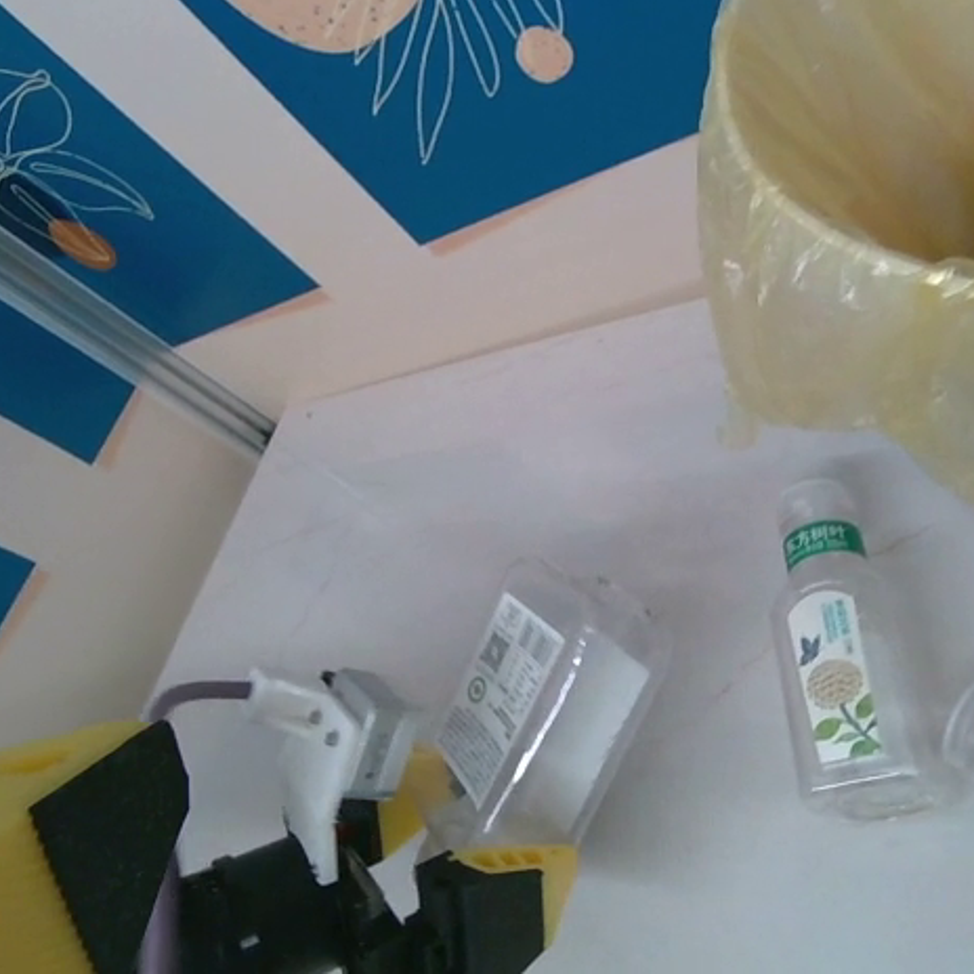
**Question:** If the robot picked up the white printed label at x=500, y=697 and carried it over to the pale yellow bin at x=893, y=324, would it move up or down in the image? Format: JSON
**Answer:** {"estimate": "up"}

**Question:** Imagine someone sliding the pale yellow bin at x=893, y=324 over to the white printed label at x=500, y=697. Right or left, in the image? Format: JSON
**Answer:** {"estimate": "left"}

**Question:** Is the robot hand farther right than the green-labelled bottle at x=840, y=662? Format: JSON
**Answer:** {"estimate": false}

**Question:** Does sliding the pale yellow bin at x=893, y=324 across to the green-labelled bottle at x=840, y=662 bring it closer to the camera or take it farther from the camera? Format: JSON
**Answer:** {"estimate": "farther"}

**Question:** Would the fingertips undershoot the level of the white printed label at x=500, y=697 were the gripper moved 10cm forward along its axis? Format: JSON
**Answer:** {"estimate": true}

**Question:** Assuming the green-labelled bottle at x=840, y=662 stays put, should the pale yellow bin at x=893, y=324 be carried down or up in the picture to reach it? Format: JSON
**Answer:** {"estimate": "down"}

